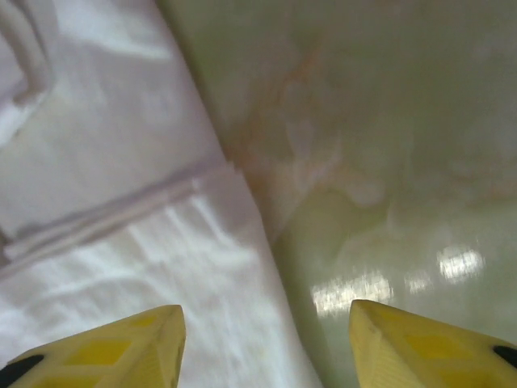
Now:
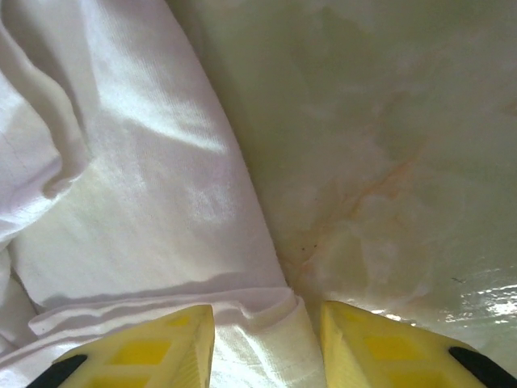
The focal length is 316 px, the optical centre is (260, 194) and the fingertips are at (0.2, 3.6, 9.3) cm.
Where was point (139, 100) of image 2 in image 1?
[94, 15]
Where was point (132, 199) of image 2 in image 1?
[94, 114]
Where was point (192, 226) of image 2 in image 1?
[148, 130]
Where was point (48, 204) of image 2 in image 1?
[17, 118]
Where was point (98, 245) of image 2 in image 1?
[65, 164]
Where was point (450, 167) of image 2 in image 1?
[344, 52]
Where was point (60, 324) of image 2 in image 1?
[34, 245]
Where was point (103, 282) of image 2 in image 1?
[72, 200]
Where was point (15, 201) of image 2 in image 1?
out of view
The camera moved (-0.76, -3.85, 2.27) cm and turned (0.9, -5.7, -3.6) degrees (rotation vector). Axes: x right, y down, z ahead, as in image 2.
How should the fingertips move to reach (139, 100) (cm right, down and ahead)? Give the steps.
In image 1: (94, 15)
Lens distortion: small
With the camera's turn undone = (94, 15) rotated by (-0.9, 5.7, 3.6) degrees = (144, 20)
Disparity in y = 20 - 100 = -80 px
Pixels from centre = 20 - 194 = -174 px
Depth = (focal length · move down - pixels from centre · move ahead) / disparity = (316 · (-3.85) - (-174) · 2.27) / (-80) = (-1216.6 - (-394.98)) / (-80) = -821.62 / (-80) = 10.3 cm
Right of the camera = (x - centre x) · depth / focal length = (139 - 260) · 10.3 / 316 = -3.9 cm
Down from the camera = (y - centre y) · depth / focal length = (100 - 194) · 10.3 / 316 = -3.1 cm
Offset = (right, down, depth) - fingertips = (-3.9, -3.1, 10.3) - (0.2, 3.6, 9.3) = (-4.1, -6.7, 1.0) cm
Between the fingers? no
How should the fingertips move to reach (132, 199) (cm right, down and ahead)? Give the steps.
In image 1: (94, 114)
Lens distortion: small
With the camera's turn undone = (94, 114) rotated by (-0.9, 5.7, 3.6) degrees = (138, 114)
Disparity in y = 114 - 199 = -85 px
Pixels from centre = 114 - 194 = -80 px
Depth = (focal length · move down - pixels from centre · move ahead) / disparity = (316 · (-3.85) - (-80) · 2.27) / (-85) = (-1216.6 - (-181.6)) / (-85) = -1035 / (-85) = 12.2 cm
Right of the camera = (x - centre x) · depth / focal length = (132 - 260) · 12.2 / 316 = -4.9 cm
Down from the camera = (y - centre y) · depth / focal length = (199 - 194) · 12.2 / 316 = 0.2 cm
Offset = (right, down, depth) - fingertips = (-4.9, 0.2, 12.2) - (0.2, 3.6, 9.3) = (-5.1, -3.4, 2.9) cm
Between the fingers? no
